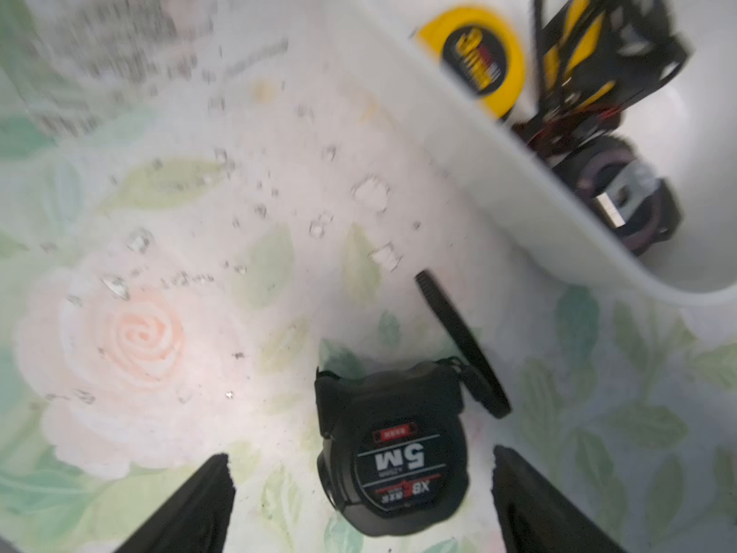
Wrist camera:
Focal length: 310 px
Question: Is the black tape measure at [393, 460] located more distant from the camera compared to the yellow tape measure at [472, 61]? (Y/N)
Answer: N

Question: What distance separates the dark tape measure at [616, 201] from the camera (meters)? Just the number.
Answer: 0.162

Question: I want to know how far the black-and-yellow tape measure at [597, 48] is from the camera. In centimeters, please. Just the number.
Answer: 16.8

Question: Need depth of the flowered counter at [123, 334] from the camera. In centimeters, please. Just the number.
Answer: 15.4

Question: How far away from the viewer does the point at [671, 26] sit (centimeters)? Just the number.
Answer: 17.0

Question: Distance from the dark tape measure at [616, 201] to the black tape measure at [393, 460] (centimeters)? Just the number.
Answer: 16.0

